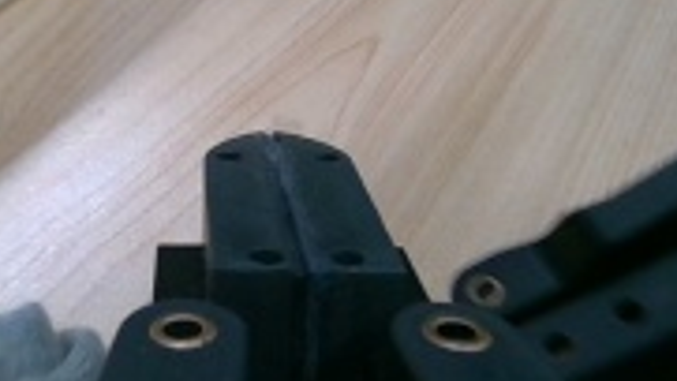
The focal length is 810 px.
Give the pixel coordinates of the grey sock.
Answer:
(1,371)

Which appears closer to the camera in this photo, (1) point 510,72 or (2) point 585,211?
(2) point 585,211

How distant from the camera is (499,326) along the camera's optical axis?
0.245ft

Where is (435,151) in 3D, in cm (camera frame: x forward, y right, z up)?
(23.5, 2.6, 1.1)

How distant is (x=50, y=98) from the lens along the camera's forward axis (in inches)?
8.01

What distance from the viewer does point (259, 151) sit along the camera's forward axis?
110mm

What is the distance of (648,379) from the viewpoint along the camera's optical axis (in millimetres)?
103

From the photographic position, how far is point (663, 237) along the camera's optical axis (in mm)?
119

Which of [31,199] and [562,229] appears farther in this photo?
[31,199]

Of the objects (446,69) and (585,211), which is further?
(446,69)

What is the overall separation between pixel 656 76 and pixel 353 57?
0.348 feet

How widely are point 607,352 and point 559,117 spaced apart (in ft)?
0.526

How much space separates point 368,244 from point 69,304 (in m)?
0.107

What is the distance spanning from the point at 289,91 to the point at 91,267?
0.270ft

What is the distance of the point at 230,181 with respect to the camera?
9.7 cm

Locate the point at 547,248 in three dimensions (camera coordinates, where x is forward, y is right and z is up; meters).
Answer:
(0.122, 0.029, -0.008)

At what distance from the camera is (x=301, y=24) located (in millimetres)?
251

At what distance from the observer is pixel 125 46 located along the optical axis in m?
0.224
